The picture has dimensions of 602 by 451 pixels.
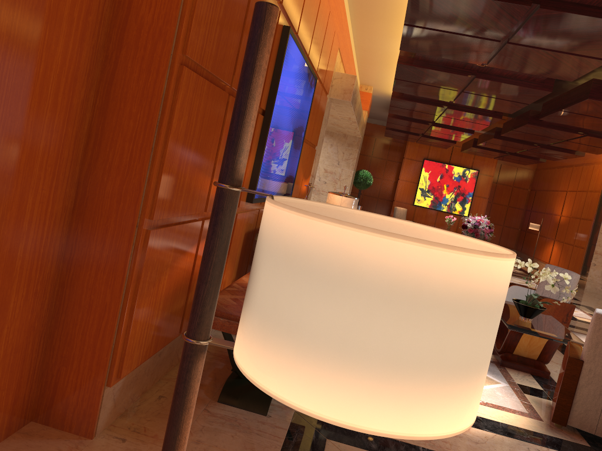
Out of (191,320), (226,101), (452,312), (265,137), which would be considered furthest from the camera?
(265,137)

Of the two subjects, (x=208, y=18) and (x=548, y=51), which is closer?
(x=208, y=18)

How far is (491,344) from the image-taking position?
0.56 m

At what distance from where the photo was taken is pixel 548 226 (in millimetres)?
17441

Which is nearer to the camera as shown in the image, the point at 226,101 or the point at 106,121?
the point at 106,121

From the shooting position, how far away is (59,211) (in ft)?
7.80

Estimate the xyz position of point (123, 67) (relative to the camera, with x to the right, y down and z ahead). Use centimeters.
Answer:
(-82, -64, 242)

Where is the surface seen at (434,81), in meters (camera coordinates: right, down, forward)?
(2.08, -1.92, 8.15)

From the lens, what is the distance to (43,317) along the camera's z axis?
8.00ft

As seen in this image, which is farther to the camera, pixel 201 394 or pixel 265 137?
pixel 265 137

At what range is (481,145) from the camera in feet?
48.5

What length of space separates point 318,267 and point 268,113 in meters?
3.79

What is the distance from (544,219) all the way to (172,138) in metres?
18.0

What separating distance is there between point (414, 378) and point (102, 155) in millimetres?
2245

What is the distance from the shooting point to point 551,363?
5.73 meters

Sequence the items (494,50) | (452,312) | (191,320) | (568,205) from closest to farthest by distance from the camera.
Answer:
(452,312) → (191,320) → (494,50) → (568,205)

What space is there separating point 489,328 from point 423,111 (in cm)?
1107

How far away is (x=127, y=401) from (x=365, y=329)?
2714 millimetres

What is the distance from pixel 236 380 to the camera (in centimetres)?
328

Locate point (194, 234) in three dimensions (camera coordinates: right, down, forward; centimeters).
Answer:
(-64, 18, 317)

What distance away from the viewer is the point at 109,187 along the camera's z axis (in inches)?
96.3

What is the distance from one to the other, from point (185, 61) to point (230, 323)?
1413 millimetres

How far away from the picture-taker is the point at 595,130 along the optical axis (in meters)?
9.13
